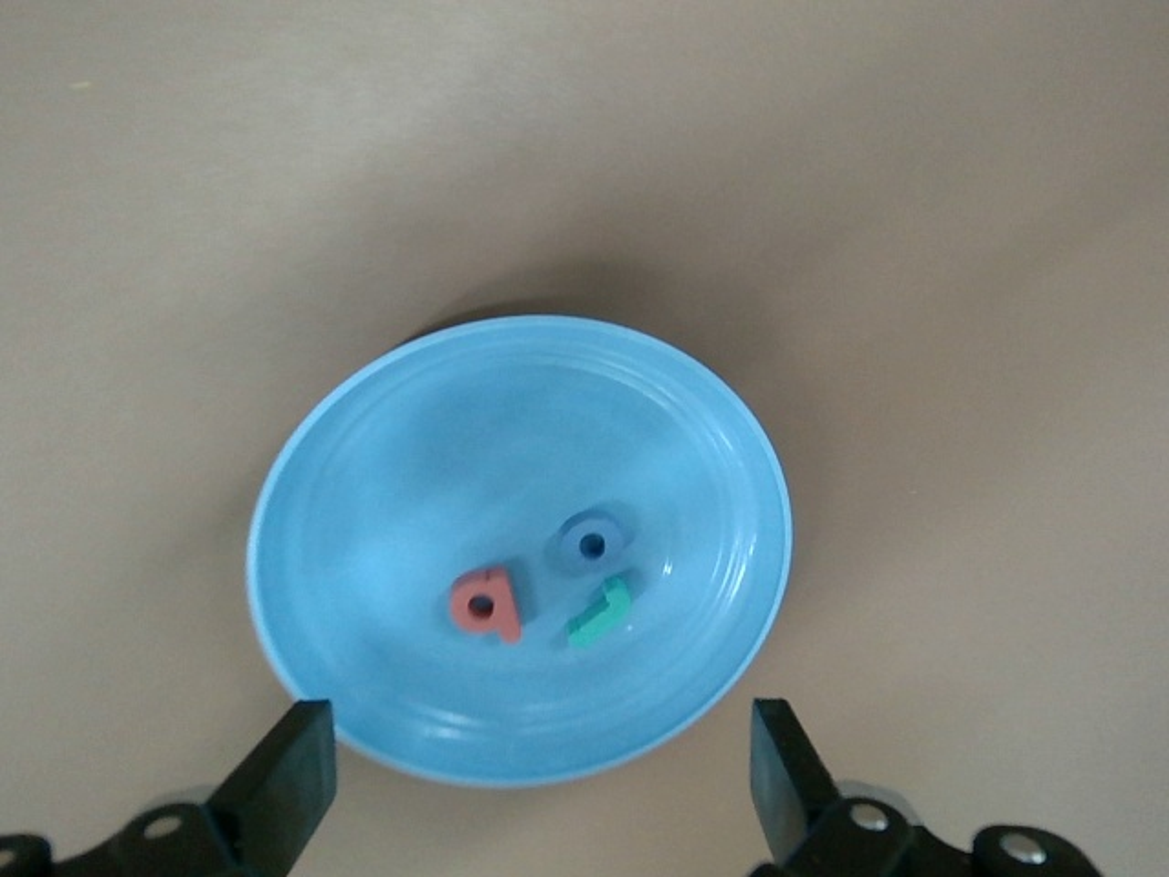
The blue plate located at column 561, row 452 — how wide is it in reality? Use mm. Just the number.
193
